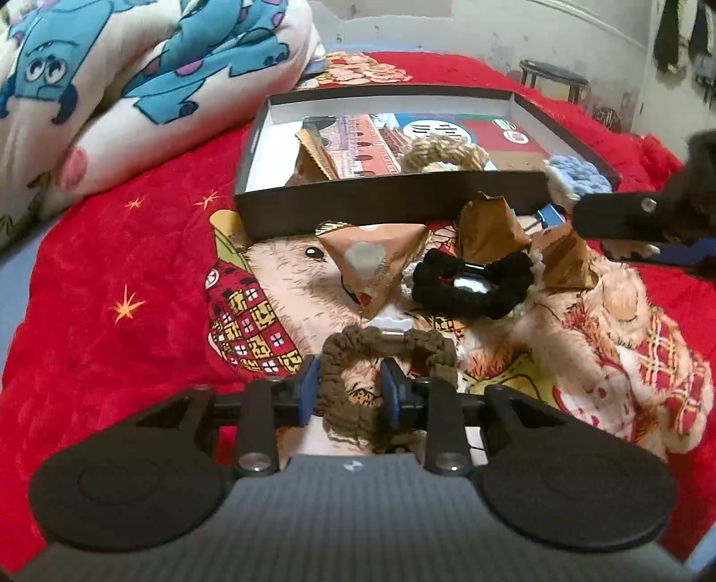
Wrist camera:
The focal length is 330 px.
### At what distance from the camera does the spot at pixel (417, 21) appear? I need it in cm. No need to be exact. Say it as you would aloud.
Ninety-nine centimetres

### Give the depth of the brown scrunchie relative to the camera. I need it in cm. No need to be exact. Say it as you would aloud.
Sixteen centimetres

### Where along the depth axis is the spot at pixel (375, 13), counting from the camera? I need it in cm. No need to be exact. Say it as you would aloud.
Ninety-three centimetres

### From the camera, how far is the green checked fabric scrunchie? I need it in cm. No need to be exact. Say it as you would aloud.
No green checked fabric scrunchie in view

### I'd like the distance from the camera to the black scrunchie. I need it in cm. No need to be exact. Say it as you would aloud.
Eighteen centimetres

